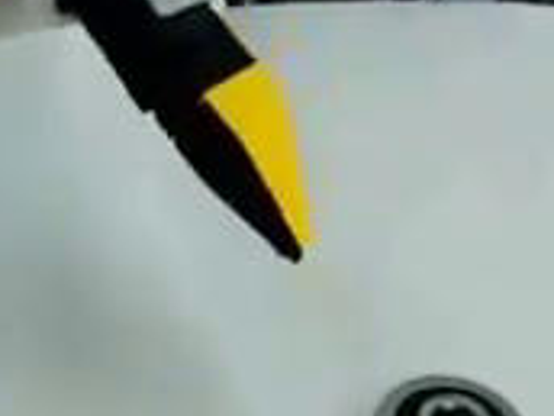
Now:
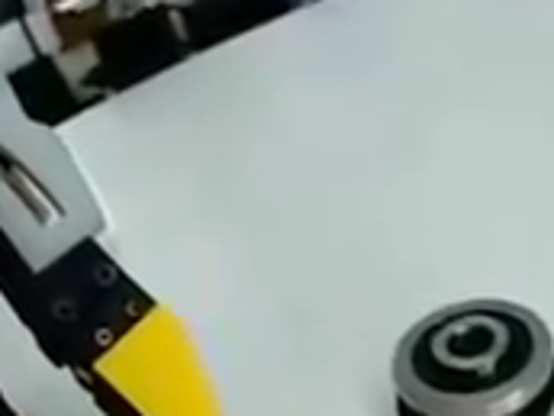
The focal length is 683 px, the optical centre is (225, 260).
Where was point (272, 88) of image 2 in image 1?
[333, 71]
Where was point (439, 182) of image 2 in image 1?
[468, 239]
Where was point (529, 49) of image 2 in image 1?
out of view
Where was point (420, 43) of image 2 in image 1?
[490, 88]
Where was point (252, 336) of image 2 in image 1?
[243, 321]
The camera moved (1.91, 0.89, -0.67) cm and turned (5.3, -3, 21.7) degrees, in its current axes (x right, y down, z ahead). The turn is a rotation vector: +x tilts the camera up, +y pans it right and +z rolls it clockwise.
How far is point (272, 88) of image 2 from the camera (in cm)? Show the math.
Same point in image 1: (333, 71)
Lens distortion: too large to triangulate
Estimated depth: about 45.5 cm
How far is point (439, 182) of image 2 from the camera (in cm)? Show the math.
Same point in image 1: (468, 239)
Lens distortion: too large to triangulate
Estimated depth: about 26.7 cm
